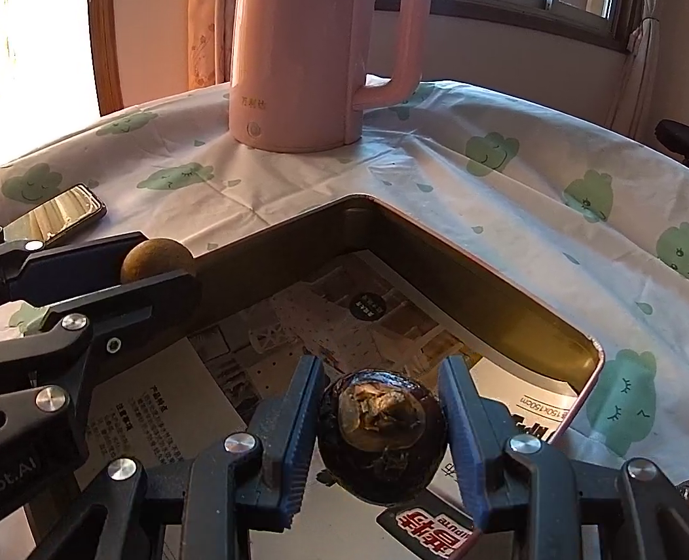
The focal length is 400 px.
the dark fruit near 380,440 depth from viewpoint: 9 cm.
the tan fruit near 158,259 distance from viewpoint: 12 cm.
range to the surface at 183,422: 15 cm.
farther one between the surface at 67,31 and the tin near 435,242: The surface at 67,31.
the surface at 446,261 z distance from camera: 19 cm.
sensor-to-surface at 593,511 distance: 6 cm.
more distant of the surface at 413,540 / the surface at 238,175: The surface at 238,175.
line length the tin near 435,242 to the dark fruit near 380,440: 11 cm.
